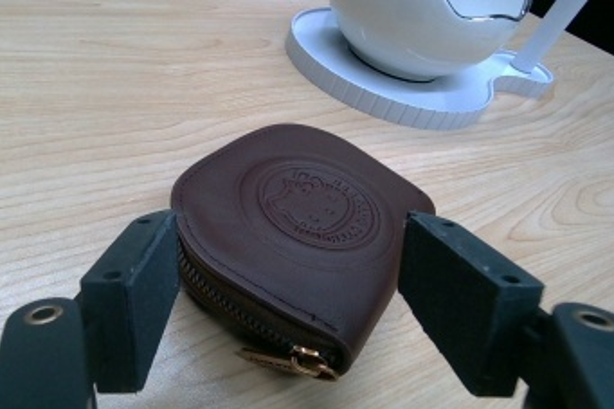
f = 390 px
breadth of the brown leather zip pouch: 84 millimetres
the brown leather zip pouch depth value: 147 millimetres
